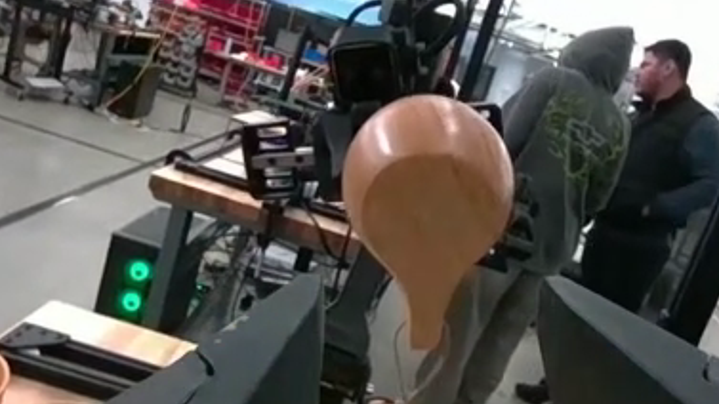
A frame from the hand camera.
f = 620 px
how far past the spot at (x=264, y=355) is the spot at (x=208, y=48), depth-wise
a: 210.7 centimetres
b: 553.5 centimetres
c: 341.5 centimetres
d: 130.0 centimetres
b
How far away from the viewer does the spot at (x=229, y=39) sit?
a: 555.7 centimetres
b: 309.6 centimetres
a
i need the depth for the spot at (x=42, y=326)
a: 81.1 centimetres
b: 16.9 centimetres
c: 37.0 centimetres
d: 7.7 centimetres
a
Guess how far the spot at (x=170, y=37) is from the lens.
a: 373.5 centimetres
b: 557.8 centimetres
b
